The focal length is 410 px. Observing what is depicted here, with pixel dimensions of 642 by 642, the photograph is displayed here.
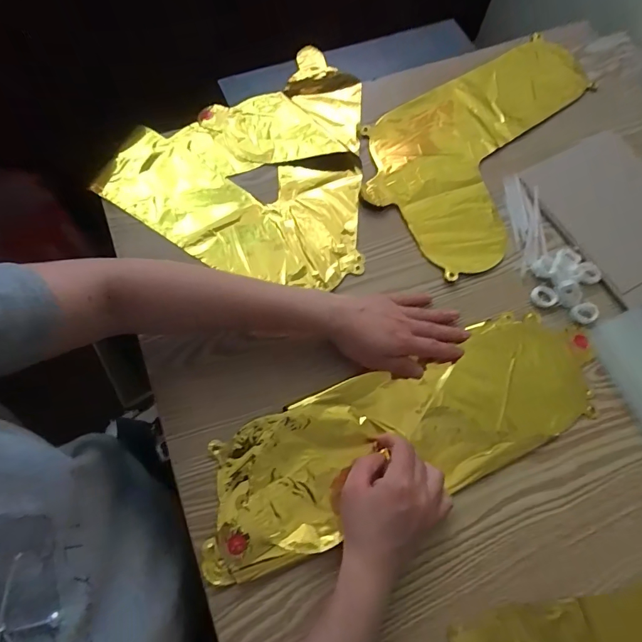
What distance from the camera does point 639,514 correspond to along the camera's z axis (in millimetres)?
387

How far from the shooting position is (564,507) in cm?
38.6

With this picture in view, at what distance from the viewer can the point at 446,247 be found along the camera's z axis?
1.590 ft

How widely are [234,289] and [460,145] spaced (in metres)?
0.373

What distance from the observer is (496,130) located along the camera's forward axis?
0.557 m

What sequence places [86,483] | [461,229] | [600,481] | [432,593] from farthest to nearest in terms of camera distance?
[461,229] → [600,481] → [432,593] → [86,483]

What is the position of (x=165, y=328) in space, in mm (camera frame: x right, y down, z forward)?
(-142, 7, 373)

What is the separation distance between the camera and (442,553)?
367 mm

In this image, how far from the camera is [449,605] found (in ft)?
1.156

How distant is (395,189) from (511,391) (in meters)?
0.272

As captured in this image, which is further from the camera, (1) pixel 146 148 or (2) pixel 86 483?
(1) pixel 146 148

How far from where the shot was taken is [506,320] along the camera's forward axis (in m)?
0.455

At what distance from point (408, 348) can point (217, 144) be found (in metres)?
0.361

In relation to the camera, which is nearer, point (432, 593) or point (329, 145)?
point (432, 593)

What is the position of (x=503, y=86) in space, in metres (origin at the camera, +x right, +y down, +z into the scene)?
(0.261, -0.335, 0.584)

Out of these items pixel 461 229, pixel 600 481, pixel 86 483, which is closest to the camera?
pixel 86 483

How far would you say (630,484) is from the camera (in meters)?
0.397

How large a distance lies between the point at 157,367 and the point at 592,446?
0.446 m

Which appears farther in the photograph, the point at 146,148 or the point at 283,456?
the point at 146,148

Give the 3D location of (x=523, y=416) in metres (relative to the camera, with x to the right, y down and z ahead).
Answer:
(0.205, 0.097, 0.413)

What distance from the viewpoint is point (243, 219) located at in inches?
19.15

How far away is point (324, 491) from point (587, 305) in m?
0.353

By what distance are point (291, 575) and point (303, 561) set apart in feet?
0.050
